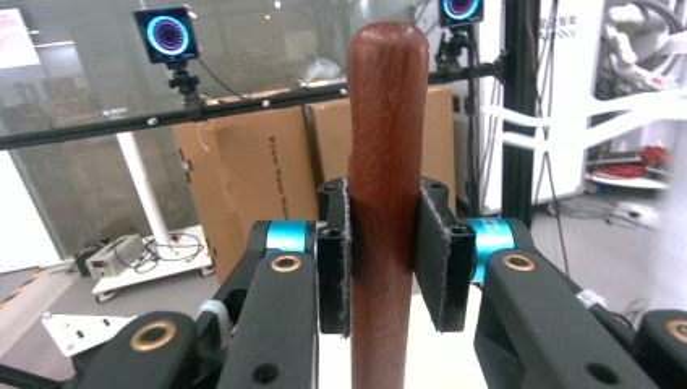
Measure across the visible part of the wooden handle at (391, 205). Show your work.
Real size: about 1.7 cm
Edge pixels: (352, 205), (415, 205)
Apparent size = 415 - 352 = 63 px
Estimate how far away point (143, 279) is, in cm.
200.1
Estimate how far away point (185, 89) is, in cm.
102.4
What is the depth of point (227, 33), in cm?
225.8
